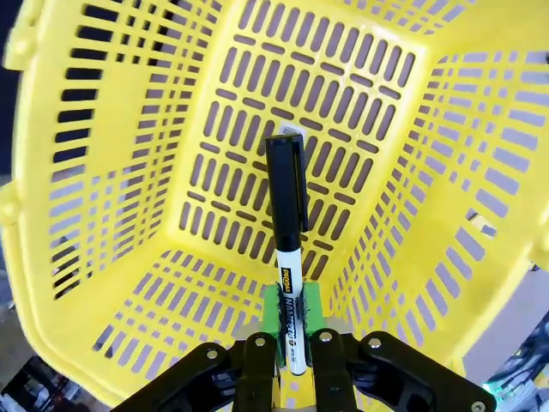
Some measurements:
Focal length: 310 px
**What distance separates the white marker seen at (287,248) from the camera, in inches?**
5.1 in

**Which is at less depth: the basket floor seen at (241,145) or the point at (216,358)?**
the point at (216,358)

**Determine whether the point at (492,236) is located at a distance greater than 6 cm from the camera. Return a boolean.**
true

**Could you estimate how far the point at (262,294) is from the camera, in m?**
0.303 m

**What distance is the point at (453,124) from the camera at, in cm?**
18.1 cm

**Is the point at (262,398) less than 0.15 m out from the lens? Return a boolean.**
true

